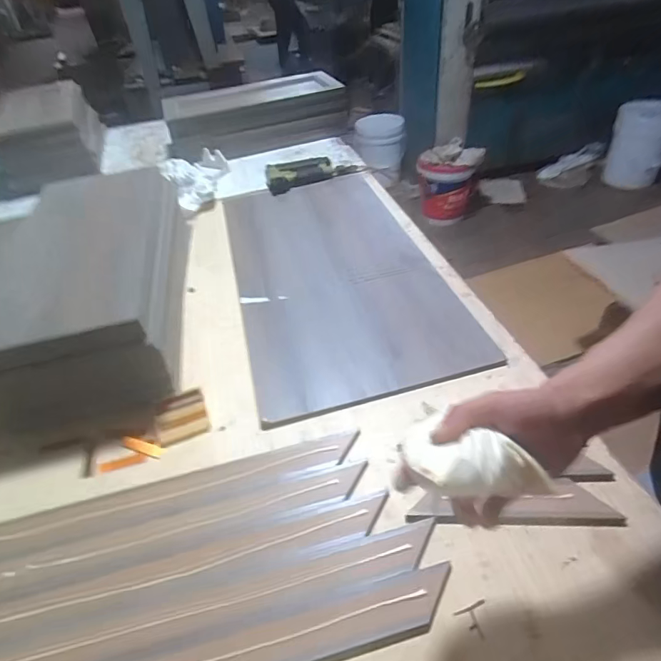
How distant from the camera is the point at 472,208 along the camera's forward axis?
8.655 ft

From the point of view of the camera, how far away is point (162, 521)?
521 mm

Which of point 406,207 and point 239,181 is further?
point 406,207

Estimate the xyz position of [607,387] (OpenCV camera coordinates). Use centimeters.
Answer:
(22.6, 4.5, 36.8)

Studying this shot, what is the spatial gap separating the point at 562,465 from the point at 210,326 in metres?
0.576

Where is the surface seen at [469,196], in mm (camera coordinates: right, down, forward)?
(802, -778, 2541)

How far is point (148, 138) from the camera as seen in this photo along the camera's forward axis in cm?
168.5

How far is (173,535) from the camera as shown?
0.509m

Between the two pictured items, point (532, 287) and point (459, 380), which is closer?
point (459, 380)

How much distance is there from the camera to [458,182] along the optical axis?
8.064 ft

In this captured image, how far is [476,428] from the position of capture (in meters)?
0.349

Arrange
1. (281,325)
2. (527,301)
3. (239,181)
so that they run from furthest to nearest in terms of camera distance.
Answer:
(527,301), (239,181), (281,325)

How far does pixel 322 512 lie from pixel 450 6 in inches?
105.83

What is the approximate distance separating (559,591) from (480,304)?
42.9 cm

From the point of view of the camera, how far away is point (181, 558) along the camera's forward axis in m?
0.490

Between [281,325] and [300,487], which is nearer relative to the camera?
[300,487]

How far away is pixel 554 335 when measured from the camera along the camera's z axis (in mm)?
1970

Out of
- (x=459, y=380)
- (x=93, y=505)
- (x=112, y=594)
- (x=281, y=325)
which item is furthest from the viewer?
(x=281, y=325)

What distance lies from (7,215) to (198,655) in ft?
4.140

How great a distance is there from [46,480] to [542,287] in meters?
2.050

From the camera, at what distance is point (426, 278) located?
831 millimetres

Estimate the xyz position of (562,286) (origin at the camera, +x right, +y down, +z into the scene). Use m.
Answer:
(1.070, -0.208, 2.058)

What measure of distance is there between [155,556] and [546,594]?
40.4cm
